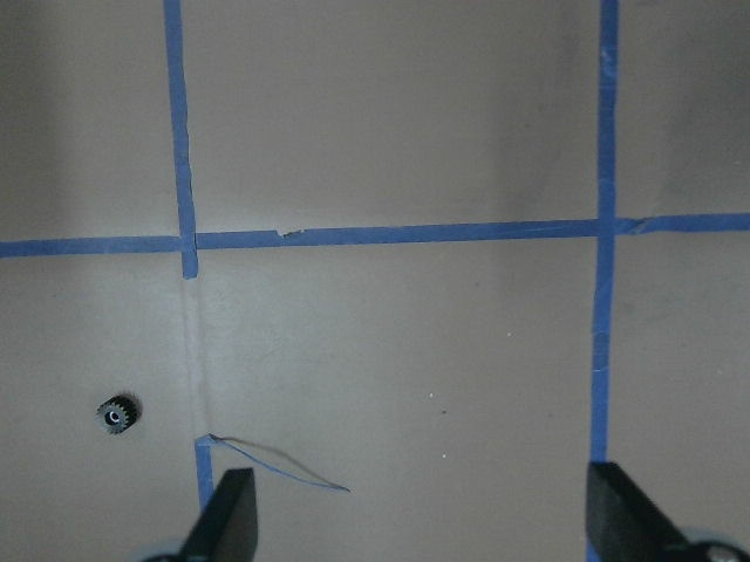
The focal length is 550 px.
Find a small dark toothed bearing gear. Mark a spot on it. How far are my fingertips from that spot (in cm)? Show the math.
Where the fingertips would meet: pixel (417, 477), depth: about 16.0 cm
Small dark toothed bearing gear: pixel (118, 412), depth: about 34.0 cm
Ahead = object depth - fingertip depth = 34.0 - 16.0 = 18.0 cm
Right of the fingertips: about -17.3 cm
Down from the fingertips: about 2.5 cm
Total distance = sqrt(ahead^2 + right^2 + down^2) = sqrt(18.0^2 + (-17.3)^2 + 2.5^2) = 25.1 cm
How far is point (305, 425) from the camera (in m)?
0.34
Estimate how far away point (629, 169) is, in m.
0.31
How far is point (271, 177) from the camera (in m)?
0.32
